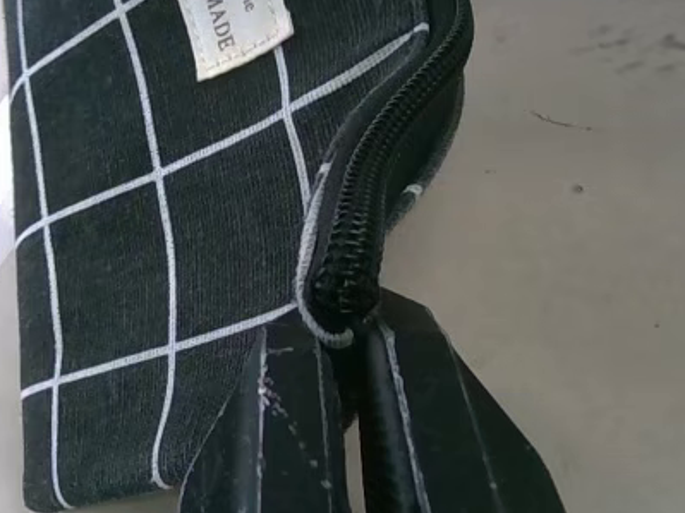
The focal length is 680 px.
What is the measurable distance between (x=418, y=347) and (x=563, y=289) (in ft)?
0.261

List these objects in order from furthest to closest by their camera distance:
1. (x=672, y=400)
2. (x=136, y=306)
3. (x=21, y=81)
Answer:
(x=21, y=81) → (x=136, y=306) → (x=672, y=400)

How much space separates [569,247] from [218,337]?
0.078 metres

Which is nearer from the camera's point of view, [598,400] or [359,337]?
[359,337]

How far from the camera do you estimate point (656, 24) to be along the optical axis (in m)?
0.183

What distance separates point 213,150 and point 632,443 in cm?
10.0

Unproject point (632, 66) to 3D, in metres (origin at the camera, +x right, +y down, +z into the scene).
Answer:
(0.072, -0.047, 0.177)

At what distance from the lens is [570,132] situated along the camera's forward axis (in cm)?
17.0

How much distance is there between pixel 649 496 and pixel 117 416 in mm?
106

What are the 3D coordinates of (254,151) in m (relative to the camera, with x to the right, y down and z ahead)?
(-0.018, -0.021, 0.138)

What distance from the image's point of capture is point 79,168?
0.535ft

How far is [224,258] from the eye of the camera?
13.8 cm

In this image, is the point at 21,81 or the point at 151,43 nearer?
the point at 151,43

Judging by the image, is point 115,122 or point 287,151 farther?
point 115,122

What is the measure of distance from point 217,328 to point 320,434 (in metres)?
0.073

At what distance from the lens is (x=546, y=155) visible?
168 millimetres

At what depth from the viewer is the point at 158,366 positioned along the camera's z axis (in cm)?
14.2

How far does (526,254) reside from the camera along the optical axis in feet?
0.503

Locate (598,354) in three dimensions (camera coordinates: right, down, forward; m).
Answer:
(0.050, 0.019, 0.136)

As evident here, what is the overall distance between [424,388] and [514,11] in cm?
15.9

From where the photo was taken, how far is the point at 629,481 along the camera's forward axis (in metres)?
0.122

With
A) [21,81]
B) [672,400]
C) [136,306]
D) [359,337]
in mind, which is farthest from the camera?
[21,81]

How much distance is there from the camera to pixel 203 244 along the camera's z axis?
0.466 feet
